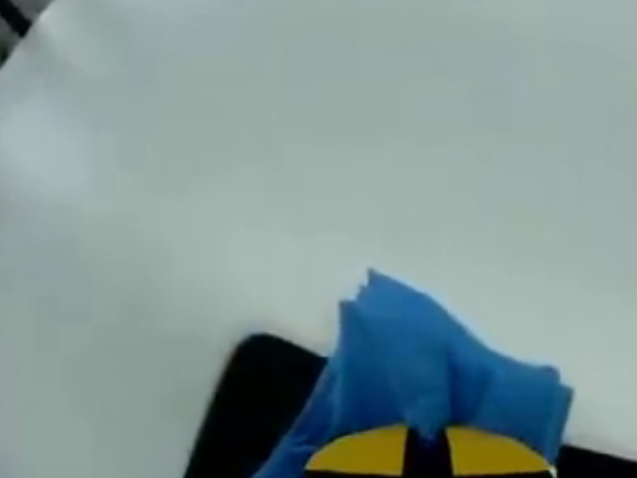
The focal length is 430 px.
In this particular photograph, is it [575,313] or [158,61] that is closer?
[575,313]

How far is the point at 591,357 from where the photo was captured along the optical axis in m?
0.117

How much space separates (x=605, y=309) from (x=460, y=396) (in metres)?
0.064

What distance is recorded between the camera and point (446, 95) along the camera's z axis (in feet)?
0.577

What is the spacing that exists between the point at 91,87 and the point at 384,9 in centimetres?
24.2

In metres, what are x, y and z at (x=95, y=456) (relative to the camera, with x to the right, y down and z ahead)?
(-0.119, 0.106, 0.174)

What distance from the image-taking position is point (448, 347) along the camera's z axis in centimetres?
11.4

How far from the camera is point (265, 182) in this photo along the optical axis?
0.630 ft

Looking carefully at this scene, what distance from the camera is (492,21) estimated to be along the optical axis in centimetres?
18.5

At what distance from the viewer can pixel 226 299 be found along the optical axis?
6.95 inches

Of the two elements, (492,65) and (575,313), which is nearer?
(575,313)

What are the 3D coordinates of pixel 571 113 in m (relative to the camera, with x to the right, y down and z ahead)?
(0.105, -0.054, 0.152)

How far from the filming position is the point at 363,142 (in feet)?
0.594

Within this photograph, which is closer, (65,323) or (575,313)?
(575,313)

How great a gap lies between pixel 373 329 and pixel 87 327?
16.5 cm

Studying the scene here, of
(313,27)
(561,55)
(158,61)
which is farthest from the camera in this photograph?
(158,61)

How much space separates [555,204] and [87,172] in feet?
0.887

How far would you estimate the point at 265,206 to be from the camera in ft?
0.612

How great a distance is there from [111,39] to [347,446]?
0.383 metres

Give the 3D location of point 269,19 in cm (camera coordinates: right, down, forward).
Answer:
(-3.7, -13.8, 24.5)

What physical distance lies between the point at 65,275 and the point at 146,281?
75 mm

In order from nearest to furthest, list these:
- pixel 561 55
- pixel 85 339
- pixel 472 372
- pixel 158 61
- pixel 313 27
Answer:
pixel 472 372 → pixel 561 55 → pixel 85 339 → pixel 313 27 → pixel 158 61

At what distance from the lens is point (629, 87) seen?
0.477 feet
